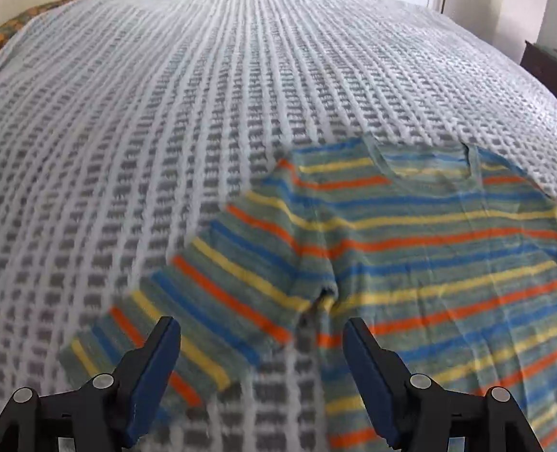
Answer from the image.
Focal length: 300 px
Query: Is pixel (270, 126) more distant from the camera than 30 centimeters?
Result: Yes
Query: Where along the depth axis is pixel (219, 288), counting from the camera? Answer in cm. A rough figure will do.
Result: 24
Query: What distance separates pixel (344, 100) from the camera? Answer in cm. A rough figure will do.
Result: 42
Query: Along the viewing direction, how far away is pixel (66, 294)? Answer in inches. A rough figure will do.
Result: 9
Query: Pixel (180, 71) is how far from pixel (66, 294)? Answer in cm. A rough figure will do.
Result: 46
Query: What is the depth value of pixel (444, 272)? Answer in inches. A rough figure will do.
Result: 9
